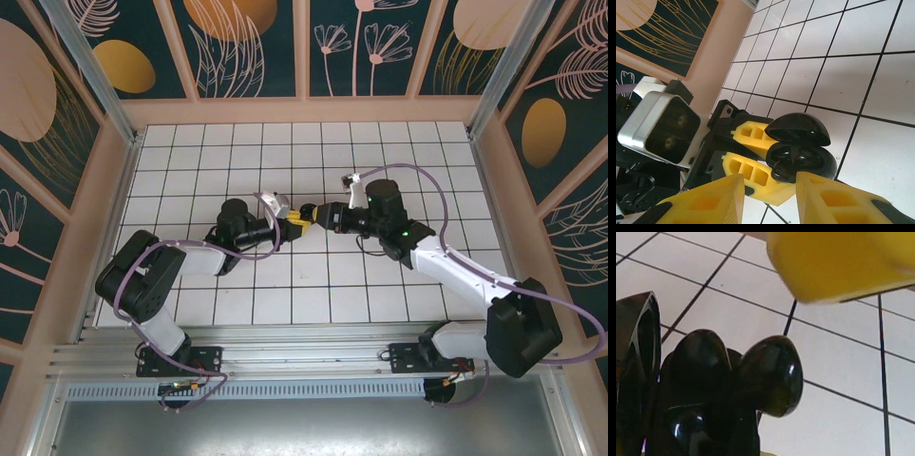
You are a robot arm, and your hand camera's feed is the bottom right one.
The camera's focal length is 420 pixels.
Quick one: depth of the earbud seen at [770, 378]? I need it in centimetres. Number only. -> 7.8
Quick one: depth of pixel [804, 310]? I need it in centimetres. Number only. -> 49.1
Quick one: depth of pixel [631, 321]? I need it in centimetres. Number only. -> 7.8
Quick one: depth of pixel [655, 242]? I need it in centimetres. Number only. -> 52.3
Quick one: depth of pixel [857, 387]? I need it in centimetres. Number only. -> 40.3
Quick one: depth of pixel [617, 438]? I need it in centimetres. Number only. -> 6.3
